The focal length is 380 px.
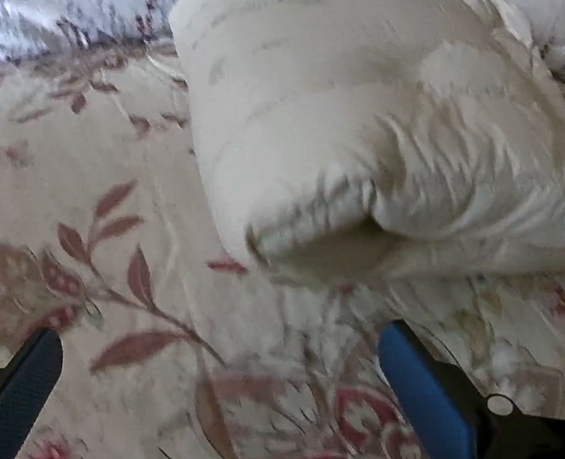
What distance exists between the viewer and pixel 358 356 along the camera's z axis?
0.517ft

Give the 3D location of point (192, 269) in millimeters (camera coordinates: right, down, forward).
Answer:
(-44, 20, 182)

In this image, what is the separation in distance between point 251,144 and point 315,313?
8.3 centimetres

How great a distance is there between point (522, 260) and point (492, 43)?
0.13 m

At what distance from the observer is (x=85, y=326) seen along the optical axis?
0.507 ft

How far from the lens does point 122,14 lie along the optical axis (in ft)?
1.08

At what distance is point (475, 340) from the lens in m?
0.16

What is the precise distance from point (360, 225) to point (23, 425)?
12.0 cm

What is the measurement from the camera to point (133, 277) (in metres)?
0.18

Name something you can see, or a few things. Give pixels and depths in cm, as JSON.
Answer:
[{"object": "floral bedspread", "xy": [73, 286], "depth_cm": 16.8}, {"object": "cream quilted puffer jacket", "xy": [372, 111], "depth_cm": 12.1}]

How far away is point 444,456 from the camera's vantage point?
0.228 feet

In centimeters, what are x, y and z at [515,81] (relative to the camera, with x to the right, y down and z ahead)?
(12.3, -7.3, 15.9)

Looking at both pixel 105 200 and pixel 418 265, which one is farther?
pixel 105 200

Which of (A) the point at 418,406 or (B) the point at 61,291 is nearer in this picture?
(A) the point at 418,406

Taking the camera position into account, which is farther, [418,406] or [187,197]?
[187,197]

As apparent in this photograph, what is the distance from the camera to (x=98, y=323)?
15.7 cm

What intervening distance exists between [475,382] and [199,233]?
0.512 ft

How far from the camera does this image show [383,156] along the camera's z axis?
112 millimetres
